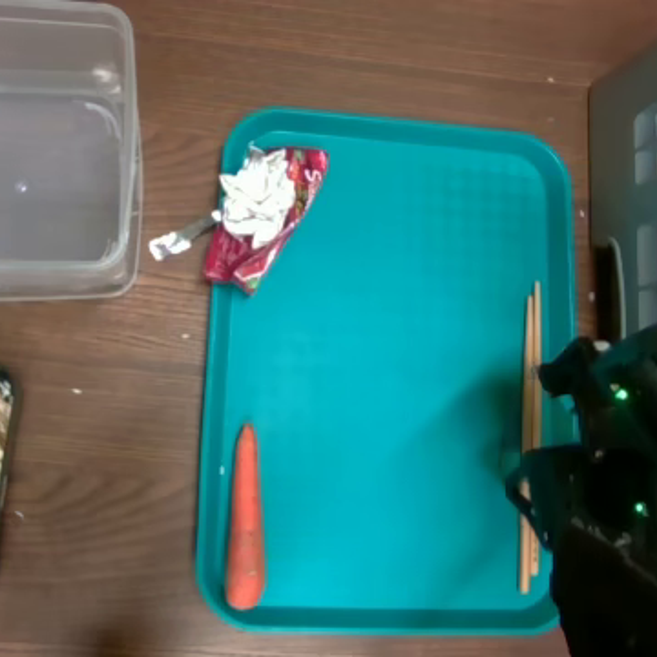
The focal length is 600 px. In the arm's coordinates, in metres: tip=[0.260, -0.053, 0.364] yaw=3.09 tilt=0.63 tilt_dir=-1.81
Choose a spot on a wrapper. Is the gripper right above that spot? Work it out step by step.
Wrapper: pixel (258, 198)
Going straight down, the gripper lands at: (206, 453)
Error right in the image: about 0.033 m
Error up in the image: about 0.194 m
Image right, in the arm's axes = (cos(yaw), sin(yaw)) = (cos(3.09), sin(3.09)) = (-0.999, 0.052)
Image up, in the arm's axes = (-sin(yaw), cos(yaw)) = (-0.052, -0.999)
Move = error right * image right + error up * image up = 0.033 * (-0.999, 0.052) + 0.194 * (-0.052, -0.999) = (-0.043, -0.192) m
Target = tip + move = (0.260, -0.053) + (-0.043, -0.192) = (0.217, -0.245) m
Distance to move = sqrt((-0.043)^2 + (-0.192)^2) = 0.197 m
Lined up (within 0.02 m)? 0.197 >= 0.02, so no
